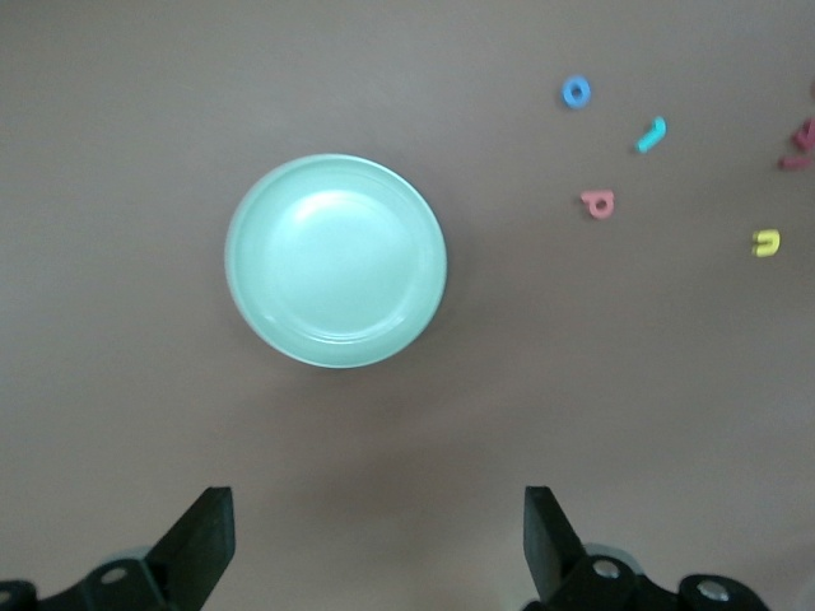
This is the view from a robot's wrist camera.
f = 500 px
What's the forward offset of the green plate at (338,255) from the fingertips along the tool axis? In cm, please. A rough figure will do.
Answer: 31 centimetres
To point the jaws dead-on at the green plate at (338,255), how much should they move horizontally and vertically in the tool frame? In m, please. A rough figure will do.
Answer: left: 0.06 metres / up: 0.09 metres
